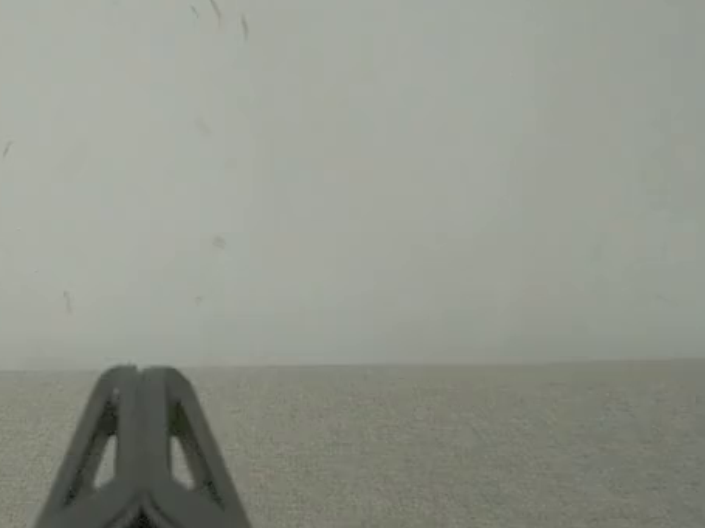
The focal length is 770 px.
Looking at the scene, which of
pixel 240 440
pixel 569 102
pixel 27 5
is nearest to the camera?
pixel 240 440

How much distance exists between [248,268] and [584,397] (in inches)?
9.81

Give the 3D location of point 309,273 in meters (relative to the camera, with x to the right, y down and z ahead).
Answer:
(-0.033, 0.007, 0.590)

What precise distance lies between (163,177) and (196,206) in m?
0.033

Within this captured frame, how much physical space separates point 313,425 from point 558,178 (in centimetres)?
27.2

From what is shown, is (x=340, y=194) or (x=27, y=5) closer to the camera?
(x=27, y=5)

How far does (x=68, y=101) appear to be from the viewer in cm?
51.2

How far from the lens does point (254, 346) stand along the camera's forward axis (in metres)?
0.613

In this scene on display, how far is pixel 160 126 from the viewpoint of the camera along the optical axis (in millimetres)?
527

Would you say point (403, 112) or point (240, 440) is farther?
point (403, 112)

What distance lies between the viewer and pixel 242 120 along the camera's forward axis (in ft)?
1.746

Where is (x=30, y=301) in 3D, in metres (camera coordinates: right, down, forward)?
(-0.256, 0.029, 0.579)

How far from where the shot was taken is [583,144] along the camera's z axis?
0.568 metres

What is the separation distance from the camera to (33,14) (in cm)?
48.3

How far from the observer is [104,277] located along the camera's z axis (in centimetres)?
57.6

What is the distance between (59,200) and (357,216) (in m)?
0.220

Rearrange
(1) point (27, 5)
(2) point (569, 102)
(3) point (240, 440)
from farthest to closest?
(2) point (569, 102) > (1) point (27, 5) > (3) point (240, 440)

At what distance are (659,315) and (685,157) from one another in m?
0.119

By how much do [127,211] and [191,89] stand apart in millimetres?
104

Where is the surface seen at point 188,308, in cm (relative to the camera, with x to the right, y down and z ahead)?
(-12.7, 3.5, 59.5)

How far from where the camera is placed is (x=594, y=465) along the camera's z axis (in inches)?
15.16

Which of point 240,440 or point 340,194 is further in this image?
point 340,194

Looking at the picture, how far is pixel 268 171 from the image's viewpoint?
55.1 centimetres
